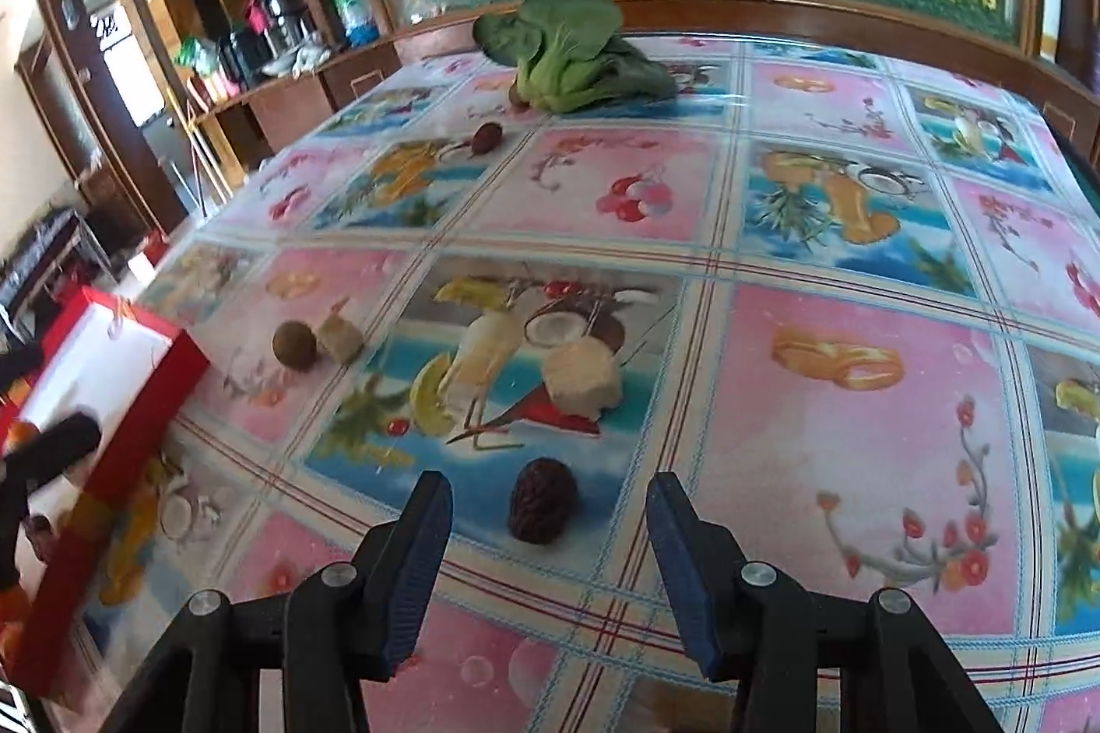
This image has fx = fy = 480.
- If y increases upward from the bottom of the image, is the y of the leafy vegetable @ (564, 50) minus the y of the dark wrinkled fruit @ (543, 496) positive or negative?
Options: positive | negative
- positive
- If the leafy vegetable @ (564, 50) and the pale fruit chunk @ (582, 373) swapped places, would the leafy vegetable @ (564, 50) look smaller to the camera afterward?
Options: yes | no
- no
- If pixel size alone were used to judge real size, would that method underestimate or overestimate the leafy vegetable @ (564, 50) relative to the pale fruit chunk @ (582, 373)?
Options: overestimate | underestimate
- underestimate
